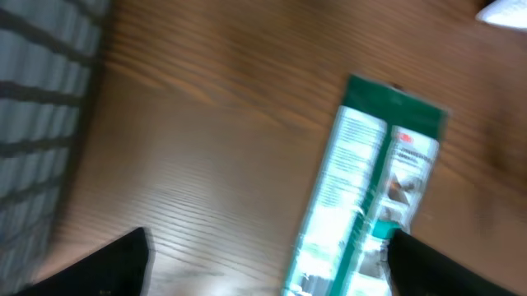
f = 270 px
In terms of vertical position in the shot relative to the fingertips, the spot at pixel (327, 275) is further down.
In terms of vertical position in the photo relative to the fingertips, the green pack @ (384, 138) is further up.
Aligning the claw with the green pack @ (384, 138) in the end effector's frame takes 138mm to the right and 54mm down.
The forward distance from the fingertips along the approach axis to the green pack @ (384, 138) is 212mm.
